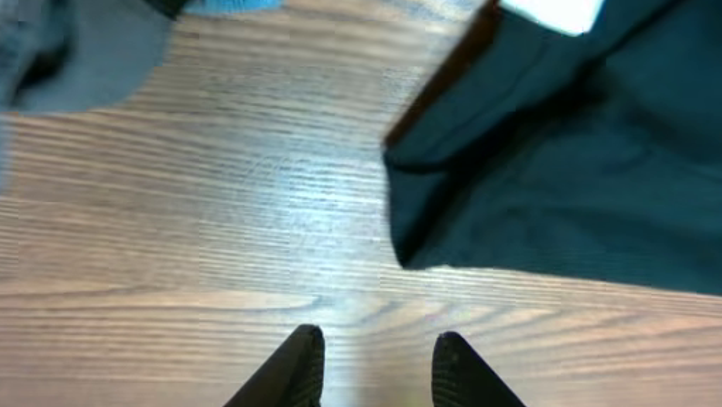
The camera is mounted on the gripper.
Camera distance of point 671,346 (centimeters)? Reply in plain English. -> 27.5 cm or so.
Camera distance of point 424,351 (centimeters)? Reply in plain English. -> 27.0 cm or so.
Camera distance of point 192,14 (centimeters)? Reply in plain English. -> 15.7 cm or so.
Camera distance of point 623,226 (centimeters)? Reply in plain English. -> 21.6 cm or so.
